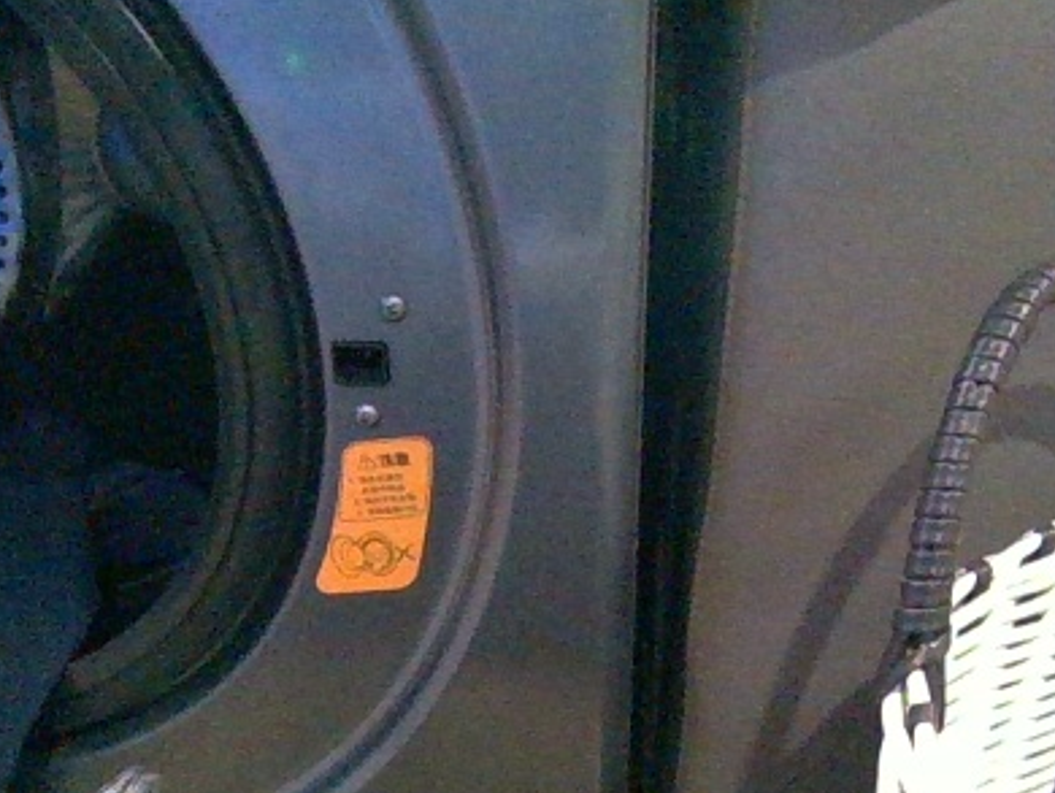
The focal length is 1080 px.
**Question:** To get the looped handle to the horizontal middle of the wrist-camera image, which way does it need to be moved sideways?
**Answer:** left

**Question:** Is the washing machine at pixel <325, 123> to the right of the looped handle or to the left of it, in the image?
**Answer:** left

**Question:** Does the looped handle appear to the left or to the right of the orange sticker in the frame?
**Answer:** right

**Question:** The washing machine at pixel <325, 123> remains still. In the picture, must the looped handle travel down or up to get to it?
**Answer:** up

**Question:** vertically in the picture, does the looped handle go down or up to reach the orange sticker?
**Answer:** down

